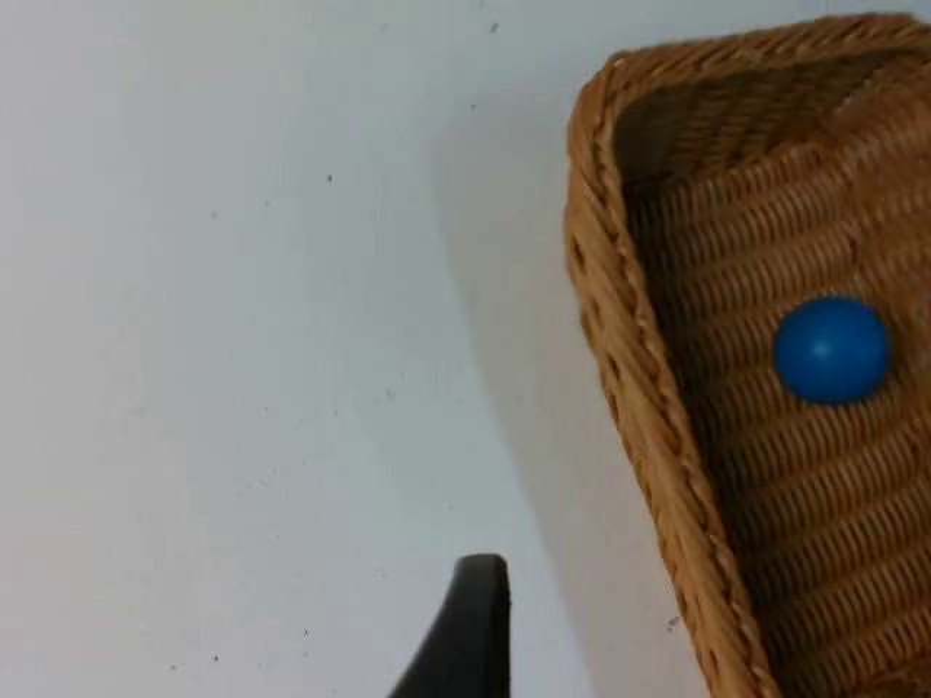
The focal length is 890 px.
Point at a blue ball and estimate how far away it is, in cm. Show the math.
Position in the image: (832, 342)
Edge pixels: (832, 298), (832, 404)
Size in pixels = 404 - 298 = 106 px
Actual size ≈ 4.5 cm
Depth = focal length × actual size / size in pixels = 890 × 4.5 / 106 = 37.8 cm
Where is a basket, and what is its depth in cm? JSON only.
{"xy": [751, 173], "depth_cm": 42.1}
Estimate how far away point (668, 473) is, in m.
0.312
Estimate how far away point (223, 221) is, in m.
0.341
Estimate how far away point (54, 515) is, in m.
0.305
